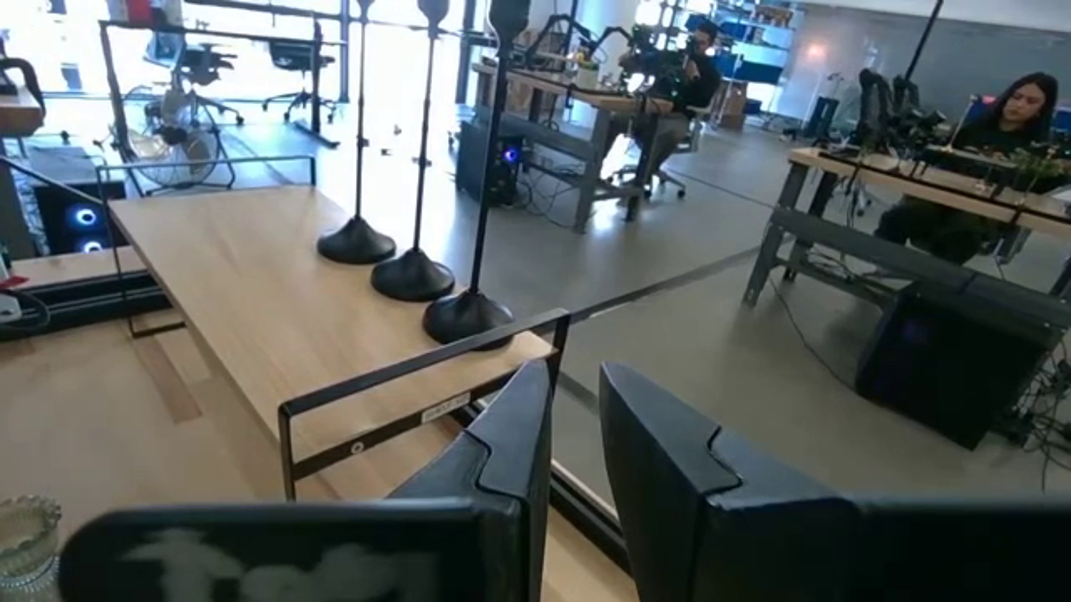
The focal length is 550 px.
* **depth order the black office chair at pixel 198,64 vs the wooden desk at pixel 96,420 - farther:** The black office chair.
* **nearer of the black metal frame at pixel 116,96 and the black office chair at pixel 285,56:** The black metal frame.
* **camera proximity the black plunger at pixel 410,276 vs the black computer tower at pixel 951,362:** The black plunger.
